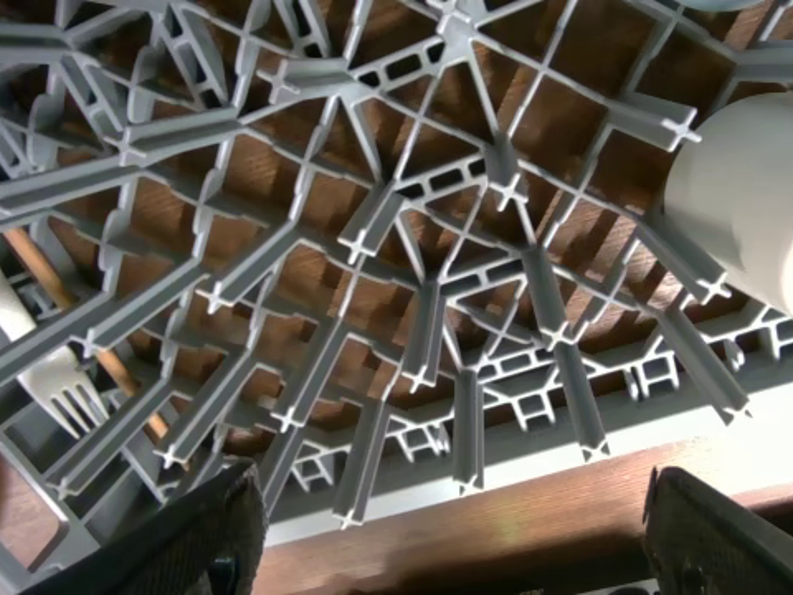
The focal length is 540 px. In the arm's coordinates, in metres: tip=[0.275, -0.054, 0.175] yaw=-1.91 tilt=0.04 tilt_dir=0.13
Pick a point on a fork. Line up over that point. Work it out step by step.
Fork: pixel (58, 387)
Going straight down, the gripper lands at: (465, 239)
Gap right in the image: about -0.210 m
Gap up in the image: about -0.079 m
Image right, in the arm's axes = (cos(yaw), sin(yaw)) = (cos(-1.91), sin(-1.91)) = (-0.333, -0.943)
Image up, in the arm's axes = (-sin(yaw), cos(yaw)) = (0.943, -0.333)
Move = gap right * image right + gap up * image up = -0.210 * (-0.333, -0.943) + (-0.079) * (0.943, -0.333) = (-0.005, 0.224) m
Target = tip + move = (0.275, -0.054) + (-0.005, 0.224) = (0.270, 0.170) m
Length of the move = sqrt((-0.005)^2 + 0.224^2) = 0.224 m
Lined up before the move (within 0.02 m)? 0.224 >= 0.02, so no
